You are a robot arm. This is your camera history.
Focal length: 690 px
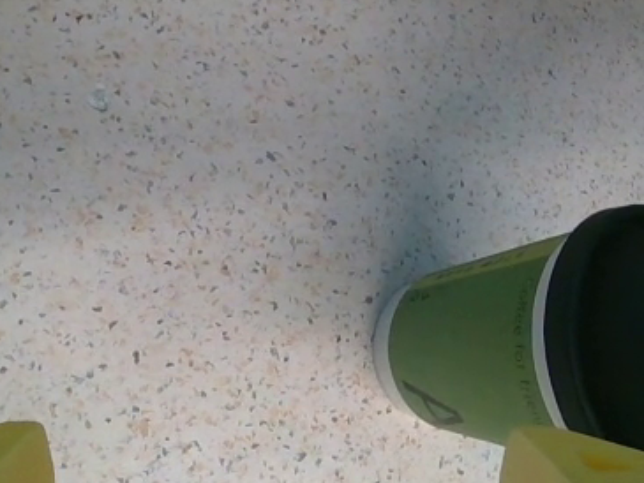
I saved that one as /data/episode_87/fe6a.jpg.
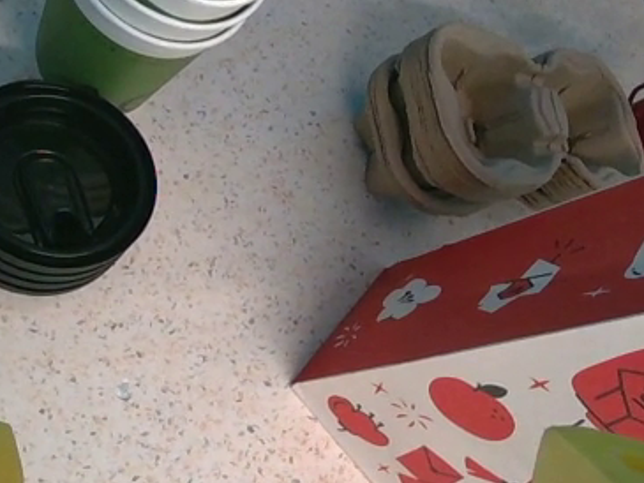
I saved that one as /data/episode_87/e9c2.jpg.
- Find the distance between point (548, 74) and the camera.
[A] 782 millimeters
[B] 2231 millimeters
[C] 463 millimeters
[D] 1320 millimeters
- [C] 463 millimeters
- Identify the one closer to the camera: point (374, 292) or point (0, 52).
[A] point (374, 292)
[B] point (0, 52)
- [B] point (0, 52)
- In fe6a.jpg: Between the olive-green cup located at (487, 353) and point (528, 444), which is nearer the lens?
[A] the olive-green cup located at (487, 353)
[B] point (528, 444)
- [B] point (528, 444)
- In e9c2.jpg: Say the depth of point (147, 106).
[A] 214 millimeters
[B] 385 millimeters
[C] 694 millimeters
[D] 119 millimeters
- [B] 385 millimeters
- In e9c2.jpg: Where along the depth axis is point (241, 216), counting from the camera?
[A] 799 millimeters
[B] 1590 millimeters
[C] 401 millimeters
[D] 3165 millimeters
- [C] 401 millimeters
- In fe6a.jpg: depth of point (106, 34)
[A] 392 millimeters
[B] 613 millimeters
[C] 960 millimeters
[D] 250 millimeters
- [D] 250 millimeters
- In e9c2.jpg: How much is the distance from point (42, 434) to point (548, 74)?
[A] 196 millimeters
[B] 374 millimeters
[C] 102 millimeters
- [B] 374 millimeters
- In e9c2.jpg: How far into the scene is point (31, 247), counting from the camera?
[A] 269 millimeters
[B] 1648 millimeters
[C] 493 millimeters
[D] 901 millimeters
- [A] 269 millimeters
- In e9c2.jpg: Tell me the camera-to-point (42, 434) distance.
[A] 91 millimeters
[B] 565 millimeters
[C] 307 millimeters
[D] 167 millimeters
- [C] 307 millimeters
